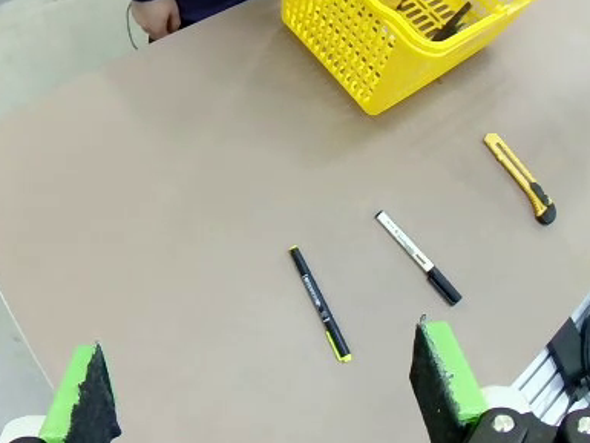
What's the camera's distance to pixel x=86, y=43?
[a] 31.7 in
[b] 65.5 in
[b]
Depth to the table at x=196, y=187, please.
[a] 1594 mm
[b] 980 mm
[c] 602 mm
[c]
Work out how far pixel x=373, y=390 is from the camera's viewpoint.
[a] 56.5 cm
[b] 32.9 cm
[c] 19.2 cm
[a]
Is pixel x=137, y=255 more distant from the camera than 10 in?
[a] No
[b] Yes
[b]
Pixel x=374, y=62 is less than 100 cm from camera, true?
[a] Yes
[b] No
[a]
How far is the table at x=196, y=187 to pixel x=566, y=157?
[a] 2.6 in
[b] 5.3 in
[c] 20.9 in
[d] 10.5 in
[c]
